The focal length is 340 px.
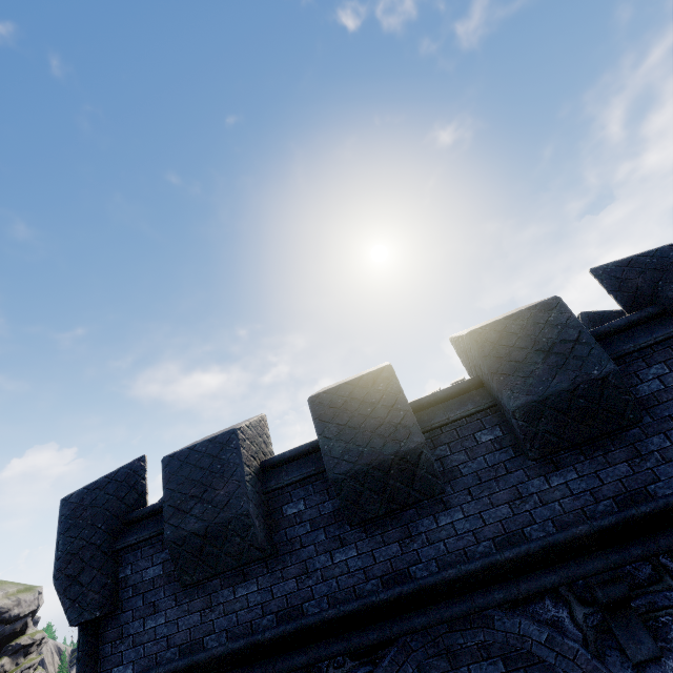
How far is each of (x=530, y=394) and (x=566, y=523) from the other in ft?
5.05

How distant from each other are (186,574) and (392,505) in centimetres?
305

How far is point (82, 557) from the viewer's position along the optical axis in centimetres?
520

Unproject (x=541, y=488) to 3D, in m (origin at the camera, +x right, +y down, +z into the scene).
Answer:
(2.57, 1.91, 4.22)

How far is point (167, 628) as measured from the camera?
15.6 feet

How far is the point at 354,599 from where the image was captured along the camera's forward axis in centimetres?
426

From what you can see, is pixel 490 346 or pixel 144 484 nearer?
pixel 490 346

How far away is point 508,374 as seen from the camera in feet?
14.4

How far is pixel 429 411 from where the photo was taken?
501 centimetres

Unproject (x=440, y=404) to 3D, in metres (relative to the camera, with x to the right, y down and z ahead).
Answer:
(1.56, 1.02, 5.05)

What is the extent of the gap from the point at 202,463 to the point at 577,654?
5.22 metres

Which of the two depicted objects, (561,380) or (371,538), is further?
(371,538)

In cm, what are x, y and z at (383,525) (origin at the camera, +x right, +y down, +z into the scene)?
(63, 255, 454)

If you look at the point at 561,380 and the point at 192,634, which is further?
the point at 192,634

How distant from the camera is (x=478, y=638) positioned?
4.11 meters

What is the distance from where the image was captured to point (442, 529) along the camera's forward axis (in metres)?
4.34

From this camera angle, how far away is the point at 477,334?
4.73 meters

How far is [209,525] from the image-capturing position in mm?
4680

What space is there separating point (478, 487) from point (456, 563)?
3.08 feet

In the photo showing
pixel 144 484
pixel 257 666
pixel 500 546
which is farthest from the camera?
pixel 144 484

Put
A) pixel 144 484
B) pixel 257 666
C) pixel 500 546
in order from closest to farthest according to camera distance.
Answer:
pixel 500 546, pixel 257 666, pixel 144 484

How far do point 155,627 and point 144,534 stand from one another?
1226 millimetres

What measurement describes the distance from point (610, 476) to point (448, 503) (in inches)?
76.5
